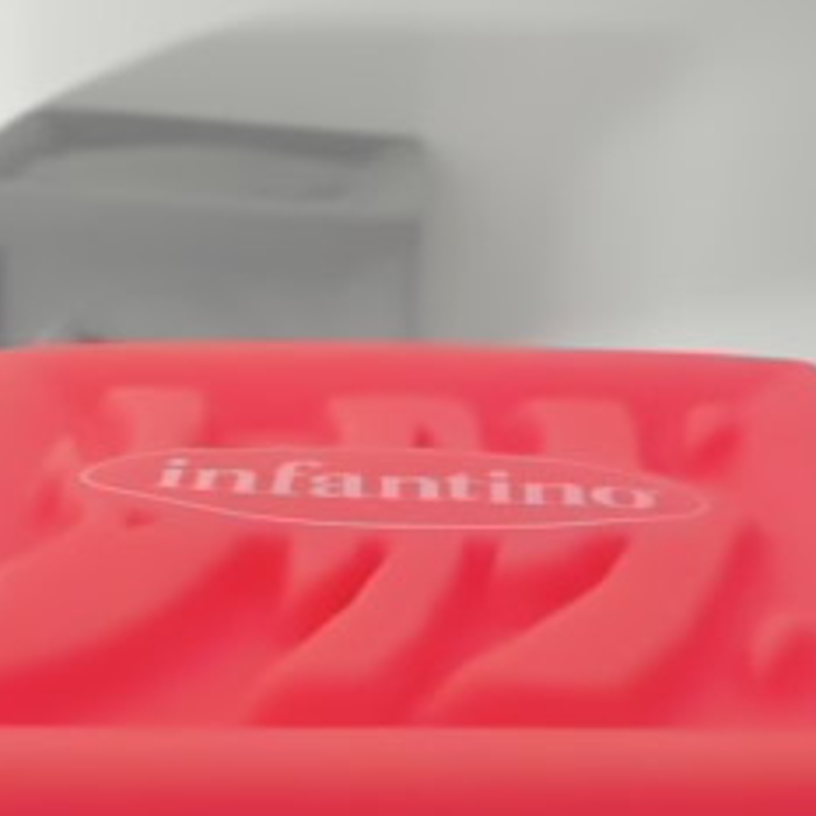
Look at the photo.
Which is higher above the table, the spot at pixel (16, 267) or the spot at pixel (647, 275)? The spot at pixel (16, 267)
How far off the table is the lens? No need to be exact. ~10 in
